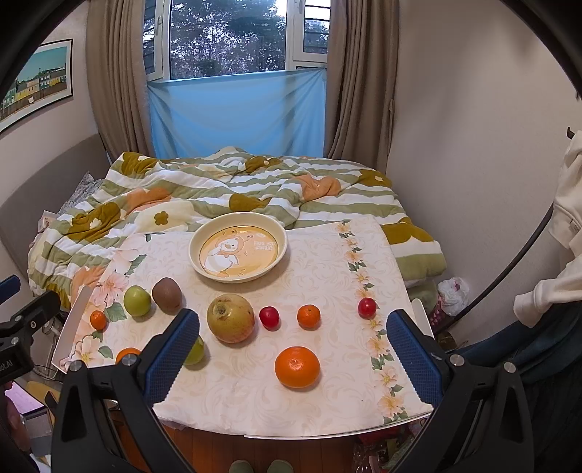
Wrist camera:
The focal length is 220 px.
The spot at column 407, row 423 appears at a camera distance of 0.208m.
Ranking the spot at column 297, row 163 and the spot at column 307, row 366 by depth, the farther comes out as the spot at column 297, row 163.
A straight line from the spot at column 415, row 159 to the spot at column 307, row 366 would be 1.188m long.
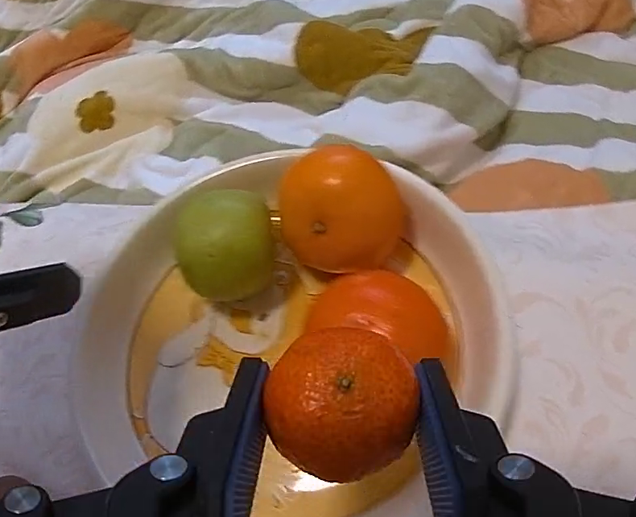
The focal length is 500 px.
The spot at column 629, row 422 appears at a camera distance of 0.181m.
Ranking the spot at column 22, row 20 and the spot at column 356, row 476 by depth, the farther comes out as the spot at column 22, row 20.
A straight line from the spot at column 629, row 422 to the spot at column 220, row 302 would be 0.207m long.
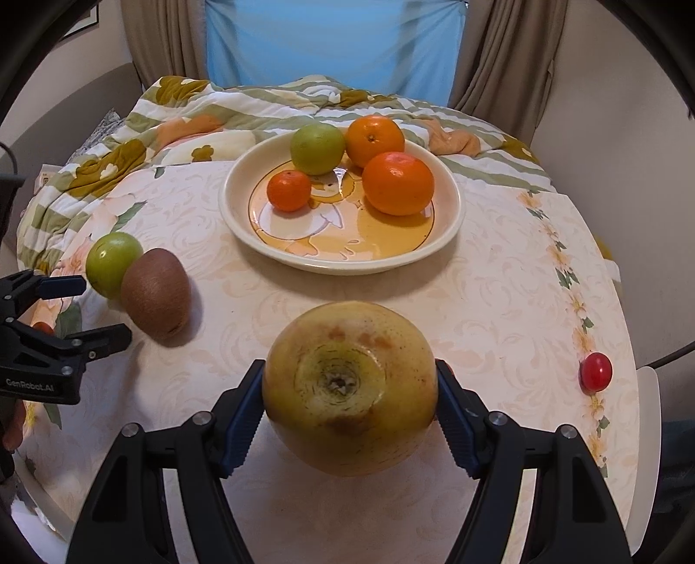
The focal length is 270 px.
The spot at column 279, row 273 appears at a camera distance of 0.185m.
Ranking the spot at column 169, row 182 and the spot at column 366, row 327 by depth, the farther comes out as the spot at column 169, row 182.
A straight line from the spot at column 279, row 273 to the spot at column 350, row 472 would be 0.141m long.
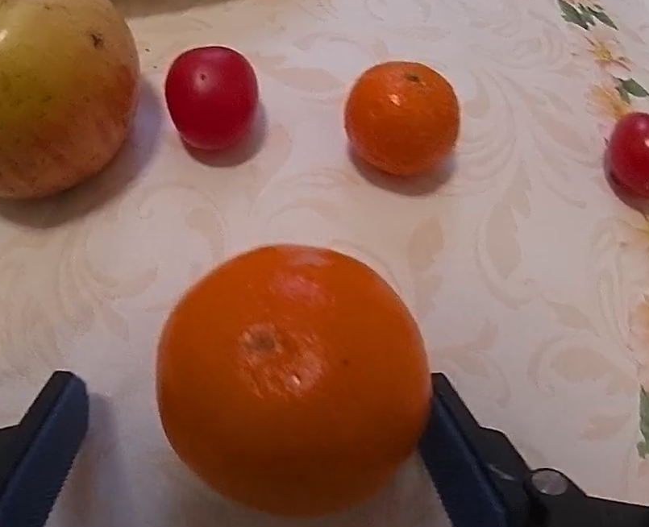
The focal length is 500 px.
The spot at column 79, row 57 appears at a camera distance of 0.110m.
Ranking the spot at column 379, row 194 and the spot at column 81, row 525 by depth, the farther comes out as the spot at column 379, row 194.
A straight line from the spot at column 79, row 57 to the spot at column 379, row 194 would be 0.097m long.
